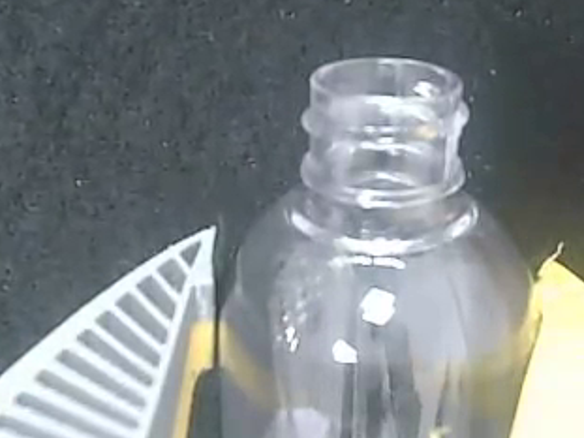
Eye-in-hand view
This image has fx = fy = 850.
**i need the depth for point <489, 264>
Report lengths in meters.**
It's roughly 0.113 meters from the lens.

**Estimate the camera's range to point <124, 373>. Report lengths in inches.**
That's 4.1 inches.

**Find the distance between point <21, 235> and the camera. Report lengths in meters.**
0.172 meters.

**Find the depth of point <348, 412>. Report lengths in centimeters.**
11.1 centimeters from the camera.

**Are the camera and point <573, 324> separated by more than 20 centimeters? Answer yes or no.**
No

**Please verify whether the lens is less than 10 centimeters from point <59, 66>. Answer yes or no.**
No

